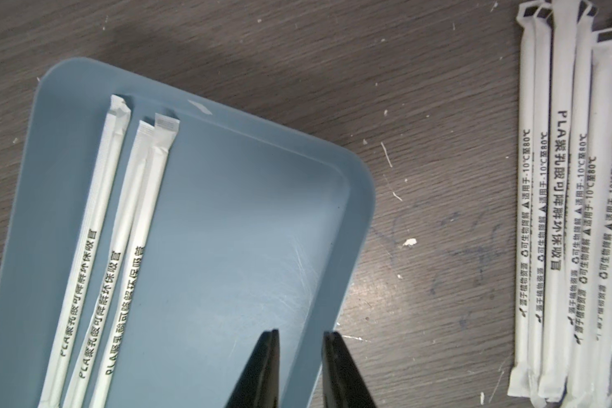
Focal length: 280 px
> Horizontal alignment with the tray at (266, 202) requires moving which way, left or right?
Left
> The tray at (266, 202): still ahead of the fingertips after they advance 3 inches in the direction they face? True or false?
True
